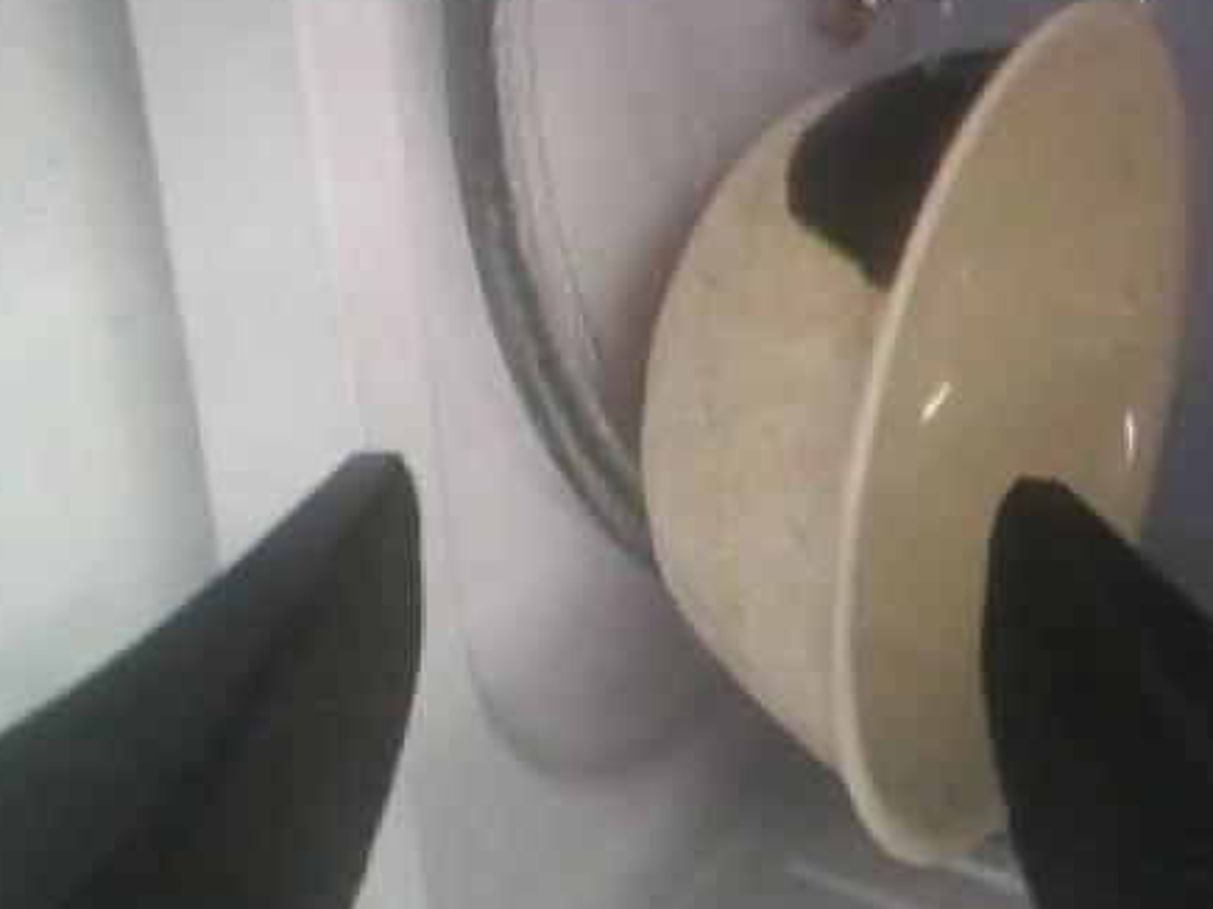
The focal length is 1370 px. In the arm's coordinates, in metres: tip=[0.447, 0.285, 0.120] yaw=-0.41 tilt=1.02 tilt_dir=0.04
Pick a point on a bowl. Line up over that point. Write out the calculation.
Bowl: at (810, 341)
Spot straight below the gripper: (40, 499)
Error right in the picture ≈ 0.048 m
Error up in the picture ≈ 0.022 m
Picture right, in the arm's axes = (cos(yaw), sin(yaw)) = (cos(-0.41), sin(-0.41)) = (0.917, -0.399)
Picture up, in the arm's axes = (-sin(yaw), cos(yaw)) = (0.399, 0.917)
Move = error right · picture right + error up · picture up = 0.048 · (0.917, -0.399) + 0.022 · (0.399, 0.917) = (0.053, 0.001) m
New position = tip + move = (0.447, 0.285) + (0.053, 0.001) = (0.500, 0.286) m
Length of the move = √(0.053² + 0.001²) = 0.053 m
Lined up before the move (within 0.02 m)? 0.053 ≥ 0.02, so no
